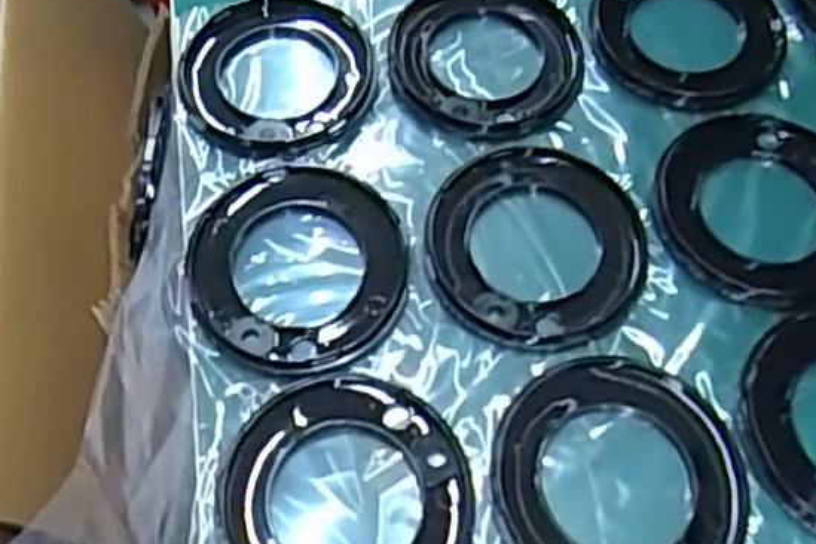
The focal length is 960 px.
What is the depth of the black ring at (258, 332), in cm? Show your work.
Edge pixels: (184, 269), (408, 269)
Actual size ≈ 7.9 cm
Size in pixels = 408 − 184 = 224 px
Depth = focal length × actual size / size in pixels = 960 × 7.9 / 224 = 33.9 cm
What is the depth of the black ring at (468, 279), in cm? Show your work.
Edge pixels: (425, 248), (647, 248)
Actual size ≈ 8.0 cm
Size in pixels = 647 − 425 = 222 px
Depth = focal length × actual size / size in pixels = 960 × 8.0 / 222 = 34.6 cm
